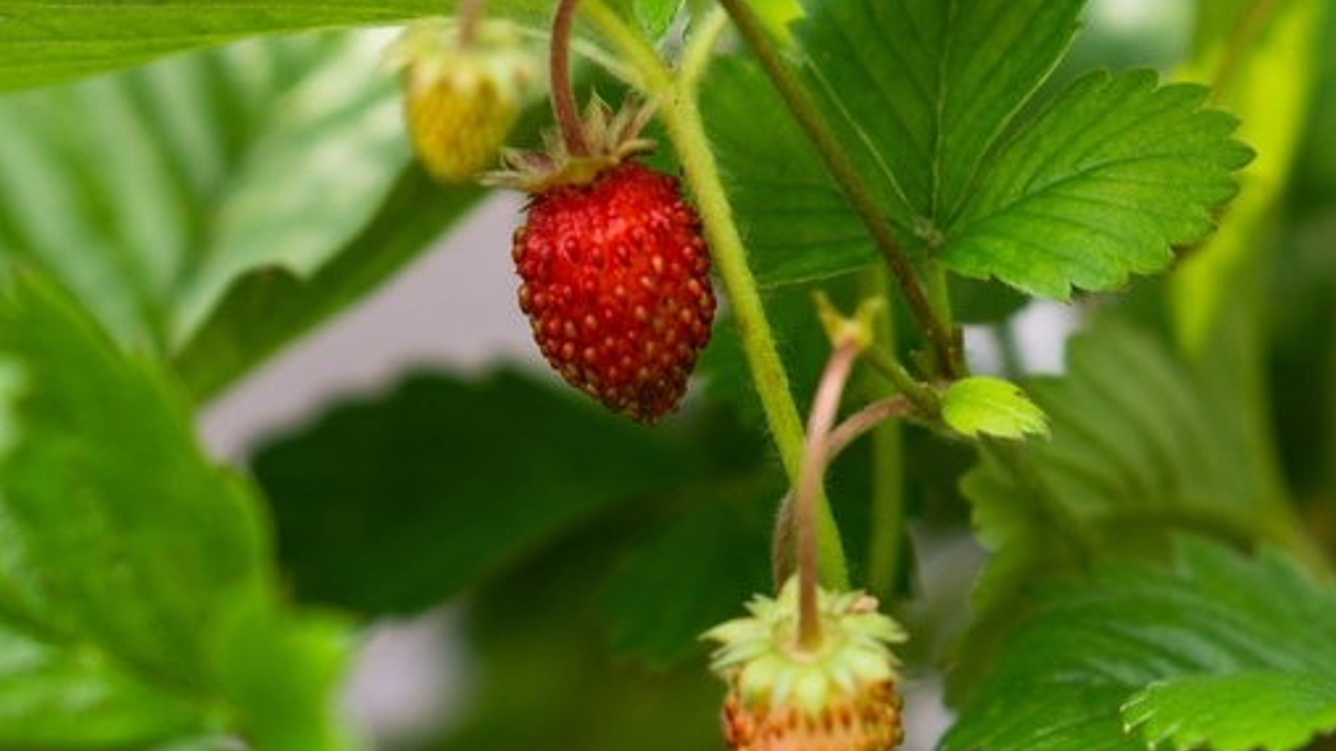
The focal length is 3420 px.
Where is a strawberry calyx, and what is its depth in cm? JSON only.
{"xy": [799, 660], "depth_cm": 19.6}
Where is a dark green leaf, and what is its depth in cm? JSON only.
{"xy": [449, 486], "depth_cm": 28.2}
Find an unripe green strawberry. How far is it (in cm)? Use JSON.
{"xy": [810, 710], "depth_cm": 19.4}
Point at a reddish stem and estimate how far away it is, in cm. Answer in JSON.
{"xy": [567, 30], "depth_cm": 19.0}
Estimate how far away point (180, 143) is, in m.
0.29
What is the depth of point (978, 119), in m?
0.22
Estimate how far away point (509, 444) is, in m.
0.28
